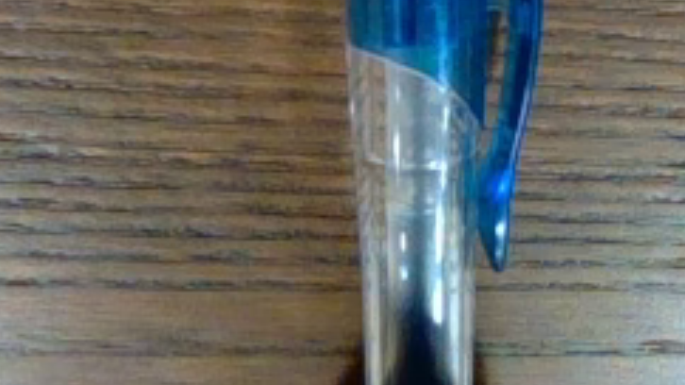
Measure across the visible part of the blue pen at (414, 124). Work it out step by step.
True span ≈ 1.6 cm
Endpoints: (355, 124), (525, 124)
Span in the image = 525 − 355 = 170 px
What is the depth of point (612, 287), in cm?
9.4
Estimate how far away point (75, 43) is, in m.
0.080
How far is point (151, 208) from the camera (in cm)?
8.6
